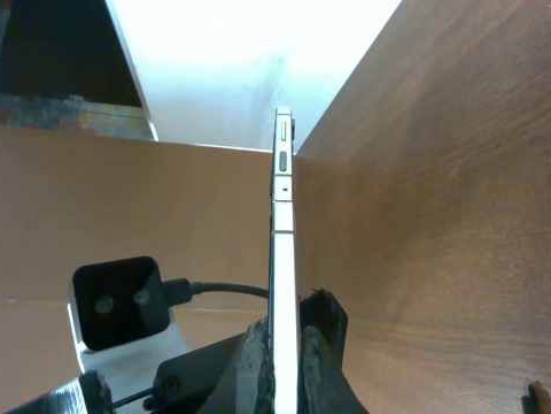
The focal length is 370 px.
range to the surface at (380, 388): 421 mm
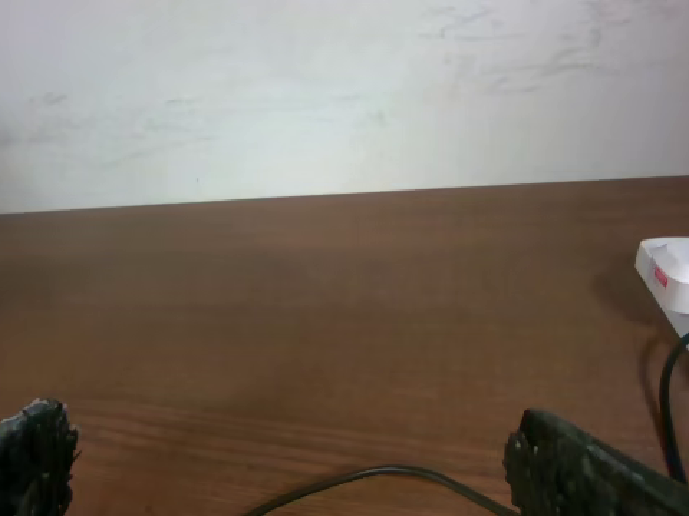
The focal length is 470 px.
range to the surface at (276, 396): 330 mm
